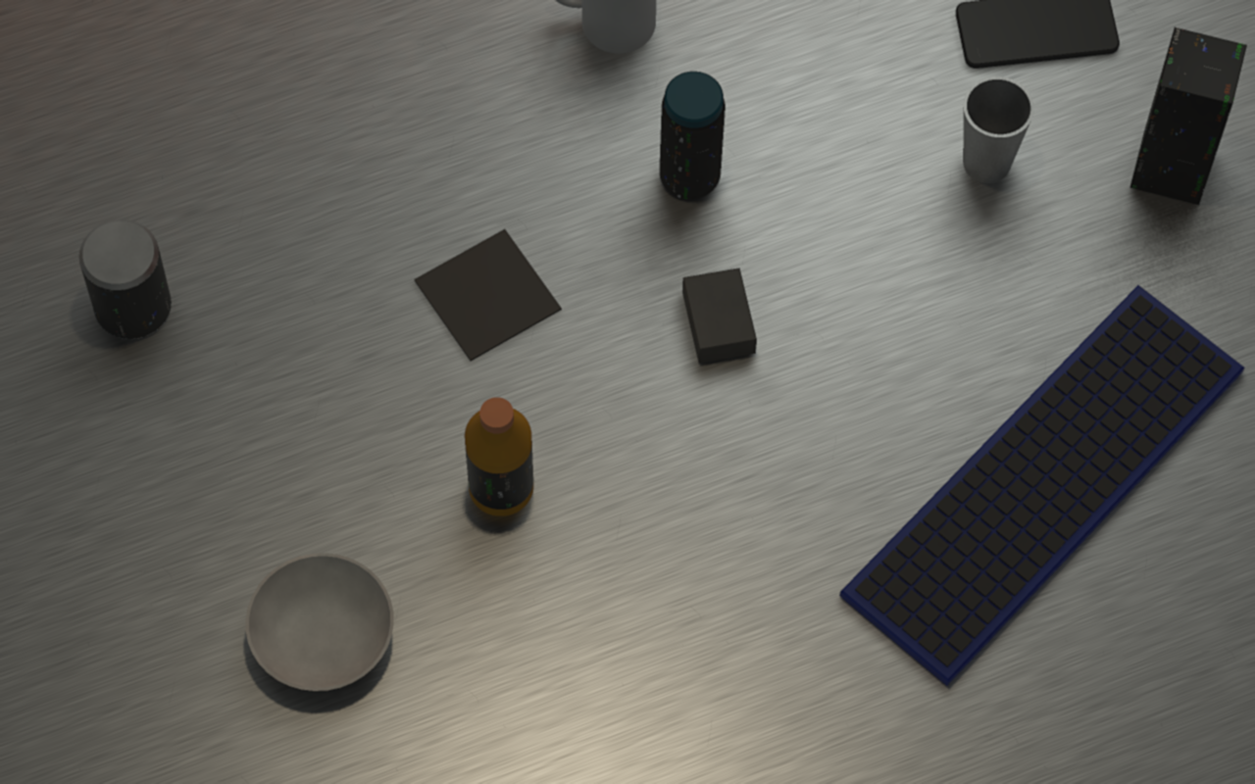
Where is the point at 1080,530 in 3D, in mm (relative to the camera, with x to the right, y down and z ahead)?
(419, 128, 3093)

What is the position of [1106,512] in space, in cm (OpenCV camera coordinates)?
(44.4, 11.1, 310.2)

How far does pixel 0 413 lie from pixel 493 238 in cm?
49.7

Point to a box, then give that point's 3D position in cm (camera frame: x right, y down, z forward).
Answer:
[1187,115], at (52.3, -25.8, 312.4)

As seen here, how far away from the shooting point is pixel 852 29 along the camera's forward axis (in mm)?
3343

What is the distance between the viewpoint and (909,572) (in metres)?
3.07

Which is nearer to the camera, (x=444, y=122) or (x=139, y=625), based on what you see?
(x=139, y=625)

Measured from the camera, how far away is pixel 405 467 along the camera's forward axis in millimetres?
3130

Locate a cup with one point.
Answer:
(994, 126)

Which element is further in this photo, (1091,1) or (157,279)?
(1091,1)

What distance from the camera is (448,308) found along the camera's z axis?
10.497 ft

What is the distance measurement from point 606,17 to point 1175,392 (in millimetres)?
661

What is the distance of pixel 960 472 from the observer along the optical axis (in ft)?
10.23

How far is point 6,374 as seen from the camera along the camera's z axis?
3169mm

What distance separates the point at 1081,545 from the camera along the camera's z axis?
10.176 ft

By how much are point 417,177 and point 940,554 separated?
63.8cm

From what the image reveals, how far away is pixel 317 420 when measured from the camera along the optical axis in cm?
315.1

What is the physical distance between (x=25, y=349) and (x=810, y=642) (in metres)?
0.80
